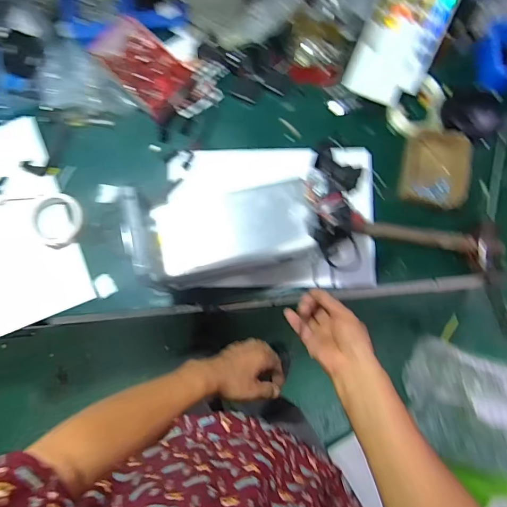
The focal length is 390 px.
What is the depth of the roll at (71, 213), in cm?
74.4
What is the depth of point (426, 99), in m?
0.755
